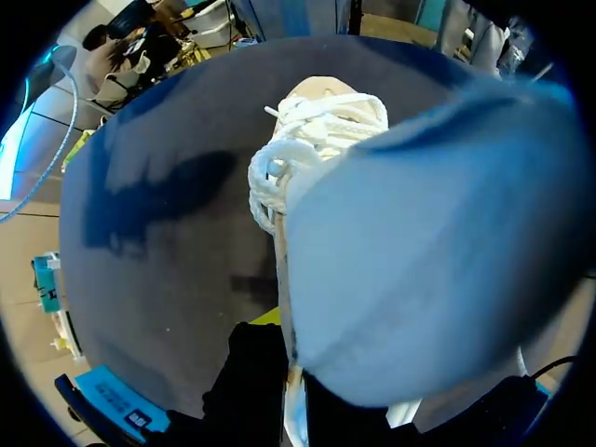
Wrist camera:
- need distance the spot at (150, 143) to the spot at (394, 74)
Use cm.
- Best guess: 33.8 cm.
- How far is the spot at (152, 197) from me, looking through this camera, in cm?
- 20.0 cm from the camera.
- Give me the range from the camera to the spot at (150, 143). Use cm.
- That's 20.7 cm.
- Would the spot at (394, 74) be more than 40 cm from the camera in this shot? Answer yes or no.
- No.
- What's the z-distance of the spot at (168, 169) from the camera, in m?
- 0.197 m.
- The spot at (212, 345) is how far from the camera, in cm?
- 18.2 cm.
